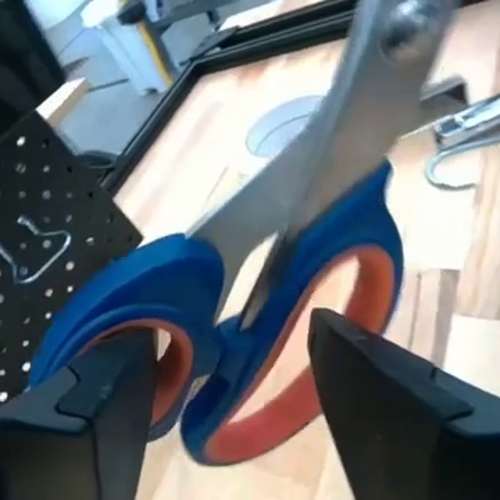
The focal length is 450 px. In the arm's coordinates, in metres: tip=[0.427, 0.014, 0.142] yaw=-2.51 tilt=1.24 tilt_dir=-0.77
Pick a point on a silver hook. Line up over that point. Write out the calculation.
Silver hook: pixel (20, 271)
Spot straight below the gripper: (242, 332)
Gap right in the picture: about -0.182 m
Gap up in the picture: about 0.159 m
Picture right, in the arm's axes = (cos(yaw), sin(yaw)) = (cos(-2.51), sin(-2.51)) = (-0.807, -0.590)
Picture up, in the arm's axes = (-sin(yaw), cos(yaw)) = (0.590, -0.807)
Move = gap right * picture right + gap up * picture up = -0.182 * (-0.807, -0.590) + 0.159 * (0.590, -0.807) = (0.241, -0.021) m
Target = tip + move = (0.427, 0.014) + (0.241, -0.021) = (0.668, -0.007) m
Length of the move = sqrt(0.241^2 + (-0.021)^2) = 0.242 m
Already lined up (within 0.02 m)? 0.242 >= 0.02, so no
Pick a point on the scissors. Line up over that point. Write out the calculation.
Scissors: pixel (310, 202)
Spot straight below the gripper: (242, 332)
Gap right in the picture: about 0.025 m
Gap up in the picture: about 0.014 m
Picture right, in the arm's axes = (cos(yaw), sin(yaw)) = (cos(-2.51), sin(-2.51)) = (-0.807, -0.590)
Picture up, in the arm's axes = (-sin(yaw), cos(yaw)) = (0.590, -0.807)
Move = gap right * picture right + gap up * picture up = 0.025 * (-0.807, -0.590) + 0.014 * (0.590, -0.807) = (-0.012, -0.026) m
Target = tip + move = (0.427, 0.014) + (-0.012, -0.026) = (0.415, -0.012) m
Length of the move = sqrt((-0.012)^2 + (-0.026)^2) = 0.029 m
Already lined up (within 0.02 m)? 0.029 >= 0.02, so no
